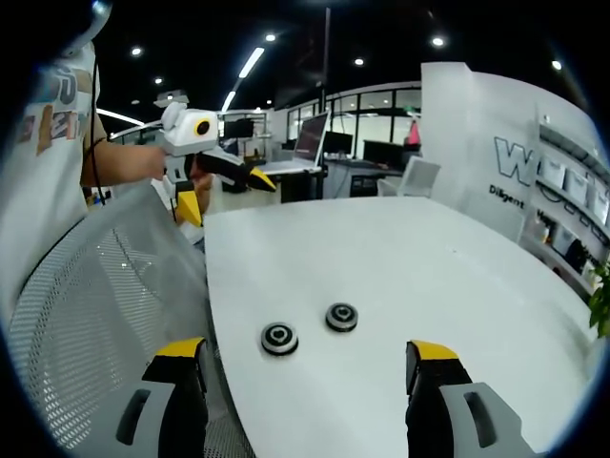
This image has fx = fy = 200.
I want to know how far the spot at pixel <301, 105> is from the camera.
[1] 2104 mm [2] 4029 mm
[2] 4029 mm
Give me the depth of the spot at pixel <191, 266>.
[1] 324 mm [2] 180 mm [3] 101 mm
[1] 324 mm
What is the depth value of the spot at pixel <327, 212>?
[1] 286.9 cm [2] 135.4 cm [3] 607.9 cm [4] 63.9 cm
[4] 63.9 cm
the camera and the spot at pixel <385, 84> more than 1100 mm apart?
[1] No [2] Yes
[2] Yes
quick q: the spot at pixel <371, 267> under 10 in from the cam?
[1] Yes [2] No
[2] No
